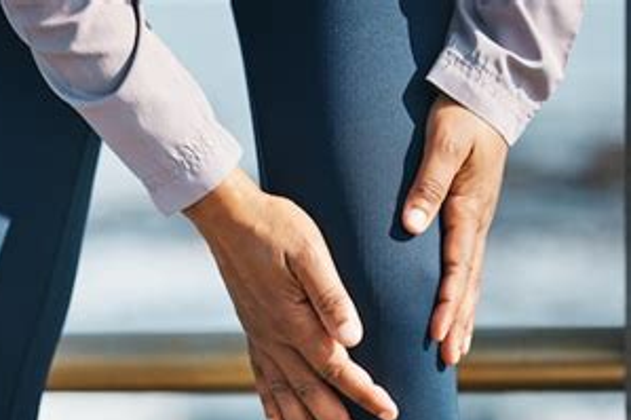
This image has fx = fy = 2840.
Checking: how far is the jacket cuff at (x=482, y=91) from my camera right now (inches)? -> approximately 75.1 inches
